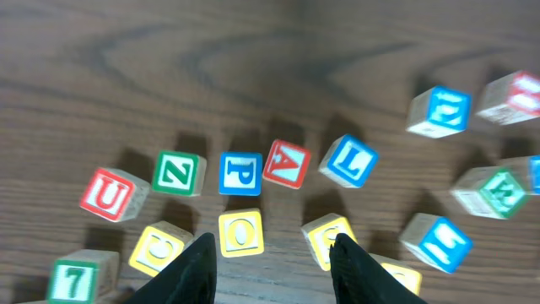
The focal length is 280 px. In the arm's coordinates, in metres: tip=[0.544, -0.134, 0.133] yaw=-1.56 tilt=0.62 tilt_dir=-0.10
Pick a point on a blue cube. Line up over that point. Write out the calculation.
Blue cube: at (240, 165)
Spot straight below the gripper: (259, 222)
Gap right in the image ≈ -0.015 m
Gap up in the image ≈ 0.040 m
Image right, in the arm's axes = (cos(yaw), sin(yaw)) = (cos(-1.56), sin(-1.56)) = (0.011, -1.000)
Image up, in the arm's axes = (-sin(yaw), cos(yaw)) = (1.000, 0.011)
Move = gap right × image right + gap up × image up = -0.015 × (0.011, -1.000) + 0.040 × (1.000, 0.011) = (0.040, 0.015) m
Target = tip + move = (0.544, -0.134) + (0.040, 0.015) = (0.584, -0.119) m
Length of the move = √(0.040² + 0.015²) = 0.043 m
Lined up to begin with (within 0.02 m)? 0.043 ≥ 0.02, so no
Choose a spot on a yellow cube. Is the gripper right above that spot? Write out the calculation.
Yellow cube: at (240, 223)
Spot straight below the gripper: (259, 222)
Gap right in the image ≈ -0.013 m
Gap up in the image ≈ -0.002 m
Image right, in the arm's axes = (cos(yaw), sin(yaw)) = (cos(-1.56), sin(-1.56)) = (0.011, -1.000)
Image up, in the arm's axes = (-sin(yaw), cos(yaw)) = (1.000, 0.011)
Move = gap right × image right + gap up × image up = -0.013 × (0.011, -1.000) + (-0.002) × (1.000, 0.011) = (-0.002, 0.013) m
Target = tip + move = (0.544, -0.134) + (-0.002, 0.013) = (0.542, -0.121) m
Length of the move = √((-0.002)² + 0.013²) = 0.013 m
Lined up (within 0.02 m)? 0.013 < 0.02, so yes
